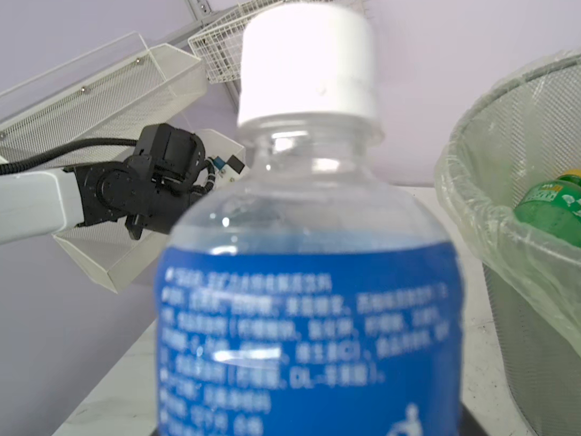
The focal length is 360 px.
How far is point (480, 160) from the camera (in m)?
0.32
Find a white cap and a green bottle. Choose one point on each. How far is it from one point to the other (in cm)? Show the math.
White cap: at (311, 63), depth ≈ 6.3 cm
Green bottle: at (557, 206), depth ≈ 30.5 cm
Difference in the image plane ≈ 21.0 cm
Depth difference = 30.5 − 6.3 = 24.2 cm
Distance = √(difference in the image plane² + depth difference²) = √(21.0² + 24.2²) = 32.0 cm
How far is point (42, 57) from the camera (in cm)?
58.6
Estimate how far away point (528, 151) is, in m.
0.36
